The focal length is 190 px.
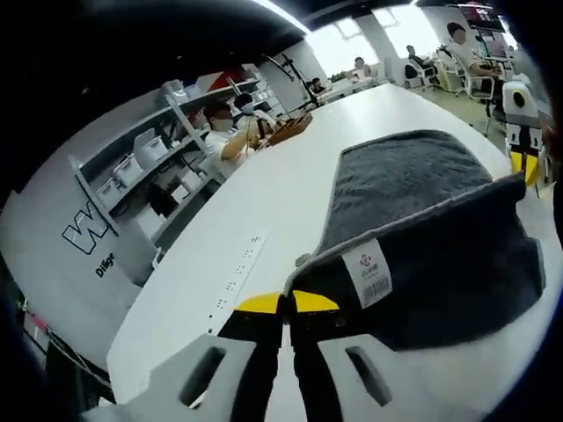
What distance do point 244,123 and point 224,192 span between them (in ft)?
4.688

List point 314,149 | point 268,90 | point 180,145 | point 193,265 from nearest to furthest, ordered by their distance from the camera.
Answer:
point 193,265, point 314,149, point 180,145, point 268,90

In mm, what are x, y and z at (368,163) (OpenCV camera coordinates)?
(196, -109, 399)

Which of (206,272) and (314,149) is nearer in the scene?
(206,272)

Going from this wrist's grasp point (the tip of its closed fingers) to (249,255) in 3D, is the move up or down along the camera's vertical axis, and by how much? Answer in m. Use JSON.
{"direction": "down", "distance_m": 0.047}

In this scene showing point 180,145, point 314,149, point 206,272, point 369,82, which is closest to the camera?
point 206,272

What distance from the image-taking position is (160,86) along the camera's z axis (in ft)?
7.222

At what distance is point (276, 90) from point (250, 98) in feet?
11.956

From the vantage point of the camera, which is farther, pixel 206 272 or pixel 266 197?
pixel 266 197

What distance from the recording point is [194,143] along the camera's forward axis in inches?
102.56

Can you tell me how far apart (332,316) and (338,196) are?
0.313m

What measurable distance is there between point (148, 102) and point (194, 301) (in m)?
3.299

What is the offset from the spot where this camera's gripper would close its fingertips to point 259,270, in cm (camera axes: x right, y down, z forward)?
(-4.4, 6.2, 20.9)

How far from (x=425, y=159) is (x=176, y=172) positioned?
9.654ft

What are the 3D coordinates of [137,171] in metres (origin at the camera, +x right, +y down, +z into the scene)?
(-1.532, -0.399, 1.460)

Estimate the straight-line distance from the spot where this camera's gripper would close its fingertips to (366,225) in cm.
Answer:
19.9

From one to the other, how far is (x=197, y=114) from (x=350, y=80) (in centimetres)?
274.2

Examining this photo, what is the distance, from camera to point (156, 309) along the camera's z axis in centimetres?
40.7

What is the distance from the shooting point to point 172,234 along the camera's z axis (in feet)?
7.054

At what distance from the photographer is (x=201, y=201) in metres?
2.613

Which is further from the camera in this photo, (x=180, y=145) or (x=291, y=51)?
(x=291, y=51)

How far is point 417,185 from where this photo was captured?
263mm

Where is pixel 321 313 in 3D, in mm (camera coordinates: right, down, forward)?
(18, 51, 81)

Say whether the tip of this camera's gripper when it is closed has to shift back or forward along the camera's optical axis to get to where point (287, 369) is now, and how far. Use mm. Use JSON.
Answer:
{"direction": "forward", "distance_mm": 38}

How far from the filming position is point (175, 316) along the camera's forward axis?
33.9cm

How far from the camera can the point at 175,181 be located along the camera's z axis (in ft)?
7.512

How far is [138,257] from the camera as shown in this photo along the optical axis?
118.9cm
